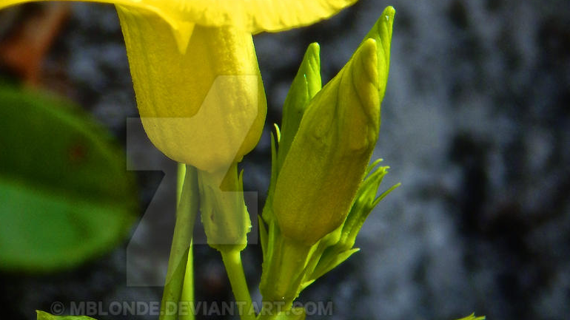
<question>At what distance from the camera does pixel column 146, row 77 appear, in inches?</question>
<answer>~5.9 inches.</answer>
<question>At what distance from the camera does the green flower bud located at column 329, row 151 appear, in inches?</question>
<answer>~5.9 inches.</answer>
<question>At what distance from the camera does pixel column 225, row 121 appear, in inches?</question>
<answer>~6.0 inches.</answer>
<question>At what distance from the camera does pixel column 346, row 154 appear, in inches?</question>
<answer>~5.8 inches.</answer>
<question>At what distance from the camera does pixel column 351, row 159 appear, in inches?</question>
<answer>~5.8 inches.</answer>
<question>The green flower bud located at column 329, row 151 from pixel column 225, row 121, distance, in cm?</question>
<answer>~1.3 centimeters.</answer>
